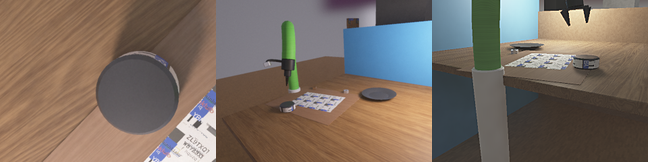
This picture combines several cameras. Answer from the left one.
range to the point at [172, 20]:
23.3cm
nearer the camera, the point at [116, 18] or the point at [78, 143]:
the point at [116, 18]
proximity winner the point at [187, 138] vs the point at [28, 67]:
the point at [187, 138]
